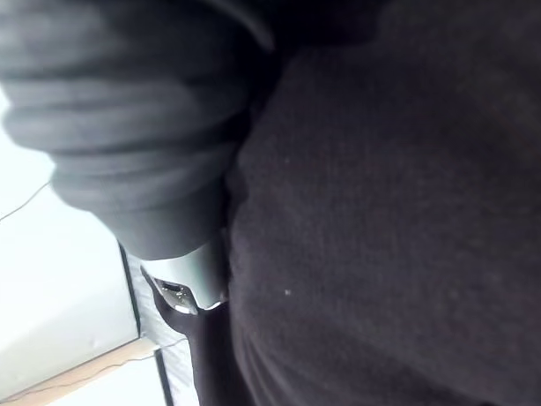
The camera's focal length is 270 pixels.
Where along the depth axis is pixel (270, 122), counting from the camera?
5.7 cm
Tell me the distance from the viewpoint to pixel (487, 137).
4.4 cm
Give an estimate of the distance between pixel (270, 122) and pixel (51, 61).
3.7 cm
